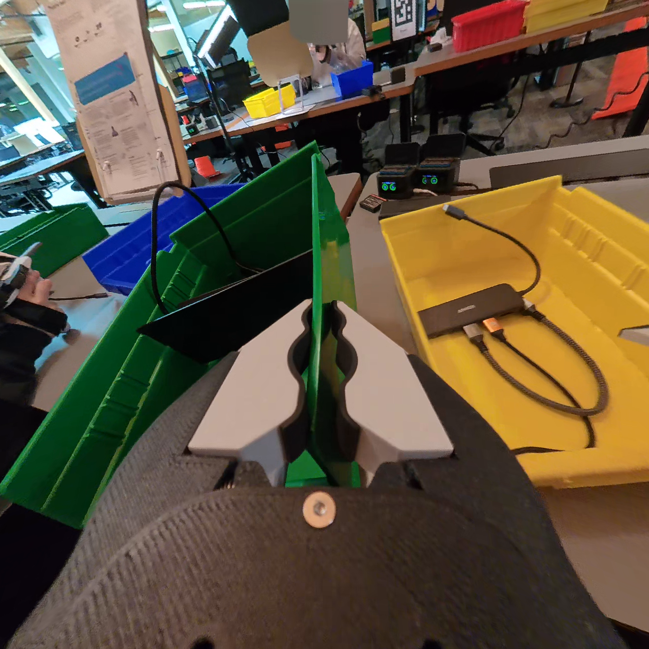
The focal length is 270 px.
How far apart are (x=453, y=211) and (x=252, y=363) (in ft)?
1.107

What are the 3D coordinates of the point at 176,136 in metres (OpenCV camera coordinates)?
(-0.359, -0.455, 0.659)

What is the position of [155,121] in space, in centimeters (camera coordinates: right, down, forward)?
(-40.4, -48.7, 65.2)

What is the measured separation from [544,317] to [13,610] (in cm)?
74.6

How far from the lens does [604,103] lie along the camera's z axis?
234.9 centimetres

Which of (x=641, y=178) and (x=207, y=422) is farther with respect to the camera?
(x=641, y=178)

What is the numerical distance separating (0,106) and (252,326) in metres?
7.436

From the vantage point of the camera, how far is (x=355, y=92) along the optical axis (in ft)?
5.225

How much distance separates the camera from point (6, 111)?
442.1 cm

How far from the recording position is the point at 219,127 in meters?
1.921

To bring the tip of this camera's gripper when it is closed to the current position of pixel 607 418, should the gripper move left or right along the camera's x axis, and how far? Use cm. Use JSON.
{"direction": "right", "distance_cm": 24.6}

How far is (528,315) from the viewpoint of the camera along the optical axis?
1.053 ft

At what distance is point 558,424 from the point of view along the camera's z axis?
0.795ft

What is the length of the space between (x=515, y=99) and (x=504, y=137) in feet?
3.676

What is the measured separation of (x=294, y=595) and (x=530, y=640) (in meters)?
0.033

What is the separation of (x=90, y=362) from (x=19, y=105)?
7592 millimetres

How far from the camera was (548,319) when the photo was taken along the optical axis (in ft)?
0.993

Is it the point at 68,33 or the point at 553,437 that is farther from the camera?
the point at 68,33

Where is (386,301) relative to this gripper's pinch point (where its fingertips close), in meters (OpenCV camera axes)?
(0.090, -0.019, 0.241)

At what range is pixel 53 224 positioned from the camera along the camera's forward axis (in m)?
0.760

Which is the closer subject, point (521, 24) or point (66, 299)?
point (66, 299)

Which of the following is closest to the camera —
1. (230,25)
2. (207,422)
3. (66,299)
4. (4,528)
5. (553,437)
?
(207,422)

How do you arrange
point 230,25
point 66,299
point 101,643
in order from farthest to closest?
point 230,25 → point 66,299 → point 101,643

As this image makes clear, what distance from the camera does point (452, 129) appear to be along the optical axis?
2.811 meters

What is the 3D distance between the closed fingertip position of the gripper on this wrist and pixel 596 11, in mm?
1953

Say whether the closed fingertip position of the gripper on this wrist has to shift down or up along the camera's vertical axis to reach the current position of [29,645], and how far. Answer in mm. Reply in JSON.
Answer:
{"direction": "down", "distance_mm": 60}

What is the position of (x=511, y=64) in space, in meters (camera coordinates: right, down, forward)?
(0.917, -1.276, 1.334)
